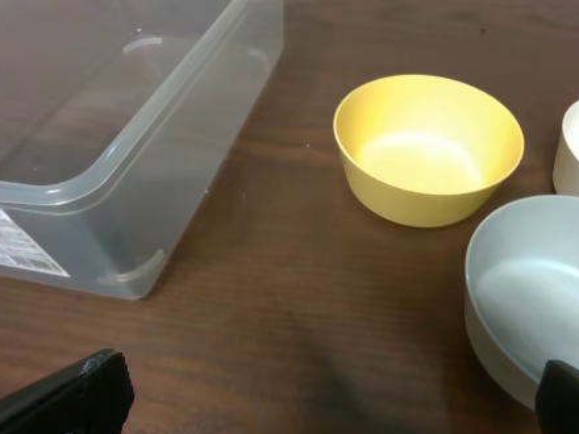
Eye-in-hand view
<question>Depth of the container at column 84, row 97 from the viewer?
(A) 36.5cm
(B) 73.0cm</question>
<answer>A</answer>
<question>need width of the yellow bowl at column 429, row 136
(A) 11.5cm
(B) 6.4cm
(C) 3.5cm
(D) 20.9cm</question>
<answer>A</answer>
